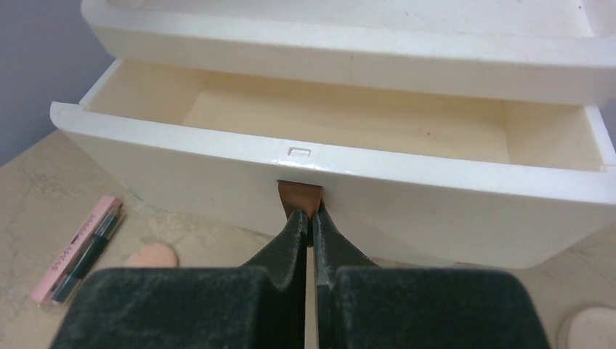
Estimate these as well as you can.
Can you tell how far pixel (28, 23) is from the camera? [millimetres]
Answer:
424
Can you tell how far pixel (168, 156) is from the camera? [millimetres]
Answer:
140
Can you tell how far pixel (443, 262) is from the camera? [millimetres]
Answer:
178
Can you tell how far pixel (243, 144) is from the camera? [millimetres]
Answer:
131
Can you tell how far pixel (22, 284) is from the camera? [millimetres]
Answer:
348
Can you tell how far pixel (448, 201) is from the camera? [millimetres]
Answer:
123
